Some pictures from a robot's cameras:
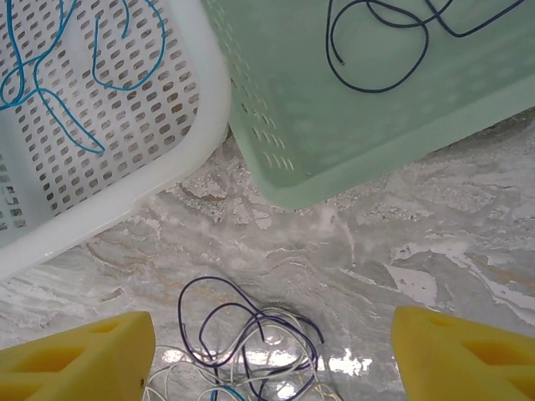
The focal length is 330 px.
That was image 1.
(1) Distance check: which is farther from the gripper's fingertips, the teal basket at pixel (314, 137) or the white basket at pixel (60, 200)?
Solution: the white basket
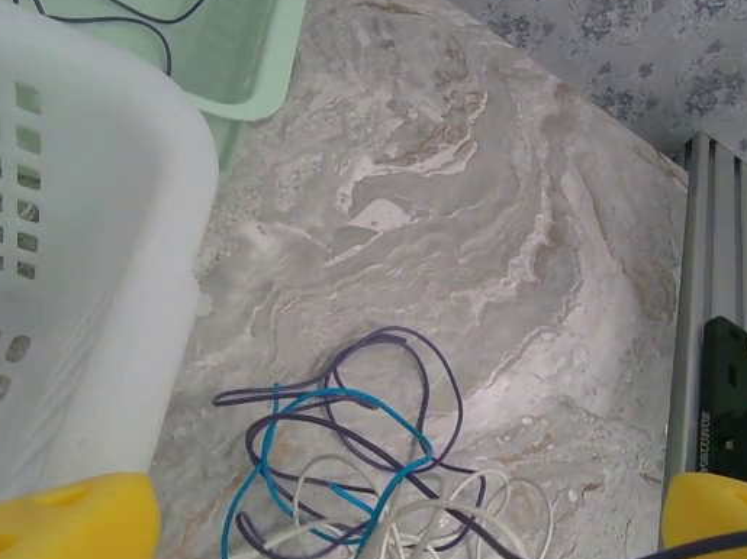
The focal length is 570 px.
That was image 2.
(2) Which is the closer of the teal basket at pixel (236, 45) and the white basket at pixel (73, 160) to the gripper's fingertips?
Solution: the white basket
